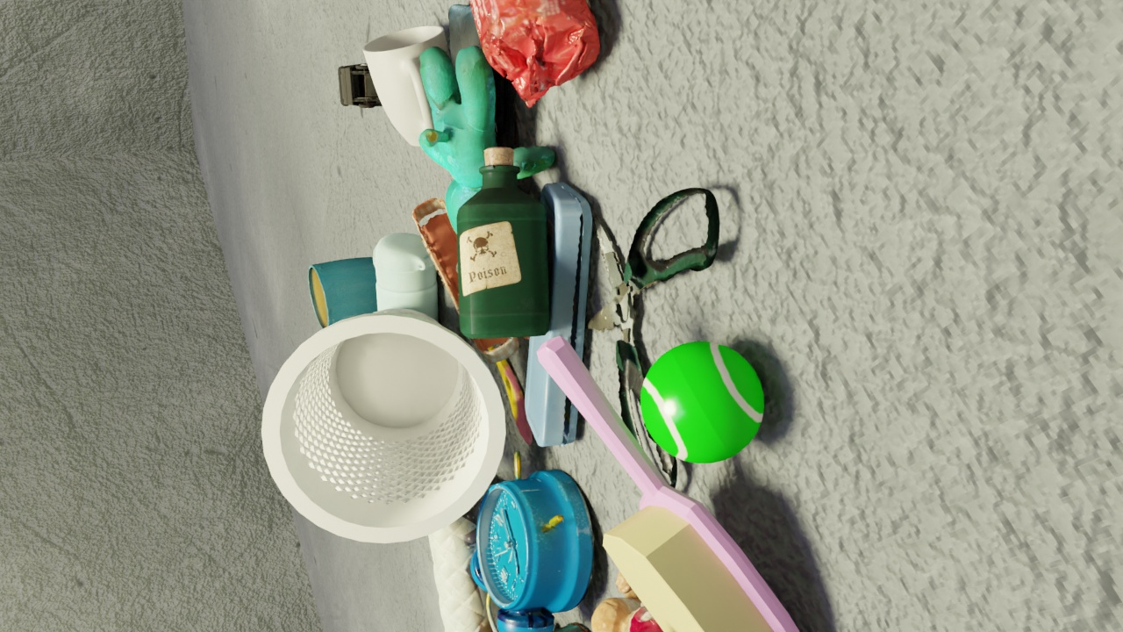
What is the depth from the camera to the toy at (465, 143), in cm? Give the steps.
Edges: (431, 47), (519, 179)
Actual size across the line of sight: about 12.2 cm
Size in the image = sqrt((519 - 431)^2 + (179 - 47)^2) = 159 px
Focal length: about 810 px
Distance from the camera = focal length * actual size / size in the image = 810 * 12.2 / 159 = 62.2 cm
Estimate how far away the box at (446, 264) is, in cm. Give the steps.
Edges: (423, 202), (505, 359)
Actual size across the line of sight: about 15.6 cm
Size in the image = sqrt((505 - 423)^2 + (359 - 202)^2) = 177 px
Distance from the camera = focal length * actual size / size in the image = 810 * 15.6 / 177 = 71.4 cm
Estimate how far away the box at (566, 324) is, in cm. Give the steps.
Edges: (569, 184), (548, 447)
Actual size across the line of sight: about 20.0 cm
Size in the image = sqrt((569 - 548)^2 + (447 - 184)^2) = 264 px
Distance from the camera = focal length * actual size / size in the image = 810 * 20.0 / 264 = 61.4 cm
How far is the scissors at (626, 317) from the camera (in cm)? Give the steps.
Edges: (694, 188), (669, 483)
Actual size across the line of sight: about 18.4 cm
Size in the image = sqrt((694 - 669)^2 + (483 - 188)^2) = 296 px
Distance from the camera = focal length * actual size / size in the image = 810 * 18.4 / 296 = 50.4 cm
